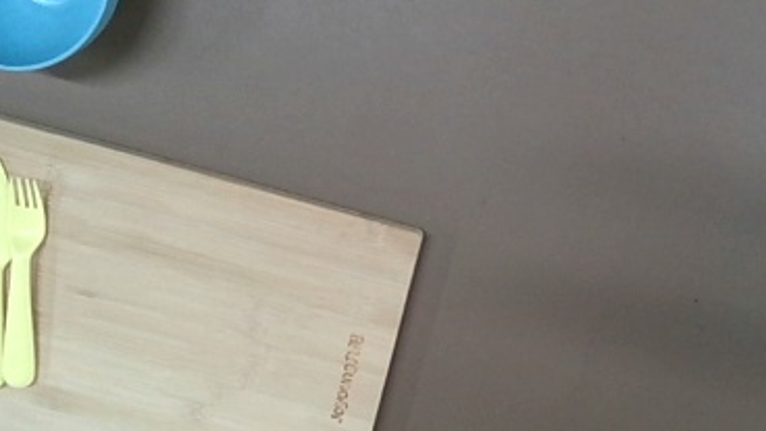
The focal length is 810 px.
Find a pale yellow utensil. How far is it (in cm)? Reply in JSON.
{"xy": [30, 211], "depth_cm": 56.0}
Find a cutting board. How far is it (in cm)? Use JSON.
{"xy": [219, 315], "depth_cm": 57.5}
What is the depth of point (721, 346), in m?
0.585
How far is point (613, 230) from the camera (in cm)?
57.0
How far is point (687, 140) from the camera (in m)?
0.557
